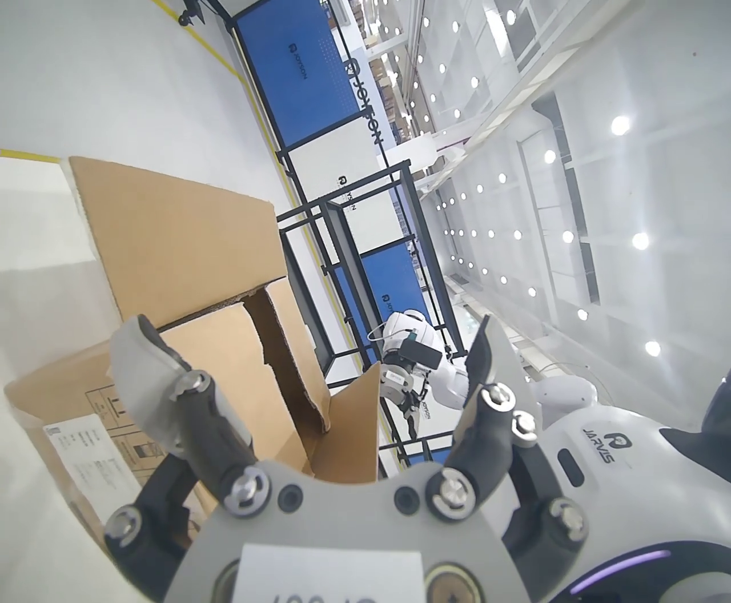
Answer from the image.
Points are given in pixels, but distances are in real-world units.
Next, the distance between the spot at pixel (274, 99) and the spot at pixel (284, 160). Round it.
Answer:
around 0.6 m
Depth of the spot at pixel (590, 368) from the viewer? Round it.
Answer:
around 4.2 m
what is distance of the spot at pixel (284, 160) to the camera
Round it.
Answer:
around 3.0 m
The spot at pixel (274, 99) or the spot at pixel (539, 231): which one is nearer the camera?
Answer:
the spot at pixel (274, 99)
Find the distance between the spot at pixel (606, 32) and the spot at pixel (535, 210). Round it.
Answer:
around 2.5 m
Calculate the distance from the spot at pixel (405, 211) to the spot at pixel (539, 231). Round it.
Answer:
around 3.3 m
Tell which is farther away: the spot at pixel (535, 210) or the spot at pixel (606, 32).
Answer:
the spot at pixel (535, 210)
